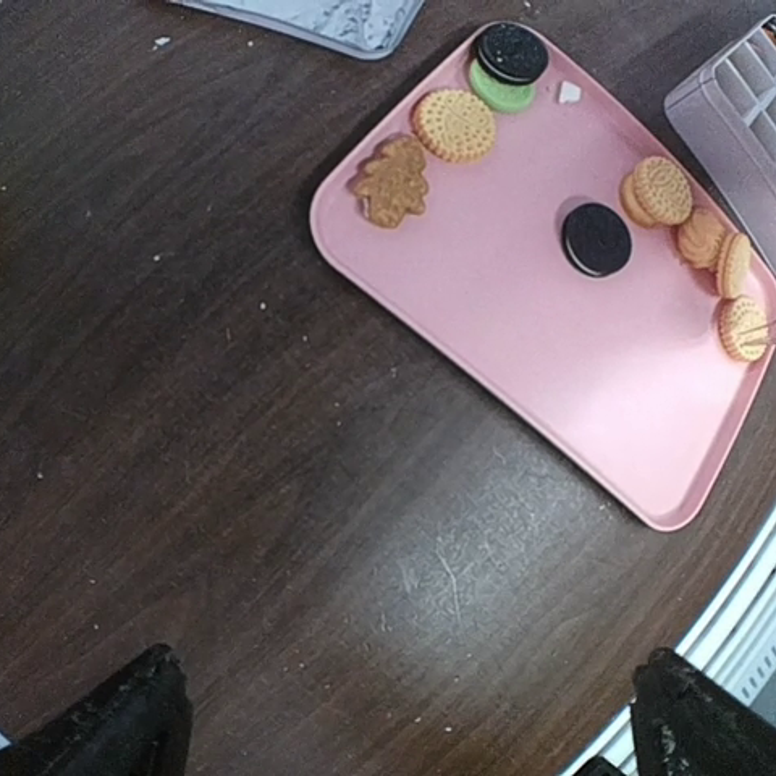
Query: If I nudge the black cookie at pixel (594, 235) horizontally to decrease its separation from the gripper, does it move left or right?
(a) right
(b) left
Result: (b)
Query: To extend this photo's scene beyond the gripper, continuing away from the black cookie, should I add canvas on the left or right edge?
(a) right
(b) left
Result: (b)
